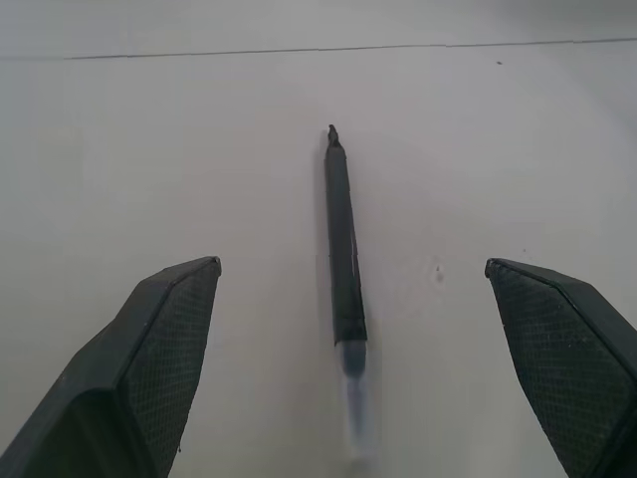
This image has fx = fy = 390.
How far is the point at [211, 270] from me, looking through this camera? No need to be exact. 0.10 meters.
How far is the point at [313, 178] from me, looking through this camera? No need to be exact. 0.17 meters.
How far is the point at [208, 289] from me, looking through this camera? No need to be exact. 0.09 meters.
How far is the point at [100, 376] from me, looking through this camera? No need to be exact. 0.06 meters.
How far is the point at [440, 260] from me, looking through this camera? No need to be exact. 0.15 meters.
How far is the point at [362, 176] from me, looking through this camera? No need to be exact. 0.17 meters.
